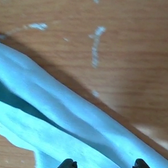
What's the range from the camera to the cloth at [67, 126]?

about 0.115 meters

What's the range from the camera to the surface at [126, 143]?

about 0.111 meters

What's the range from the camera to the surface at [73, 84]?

about 0.121 meters

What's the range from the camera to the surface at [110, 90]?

about 0.113 meters

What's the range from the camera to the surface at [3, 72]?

about 0.122 meters

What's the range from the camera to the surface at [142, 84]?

about 0.105 meters

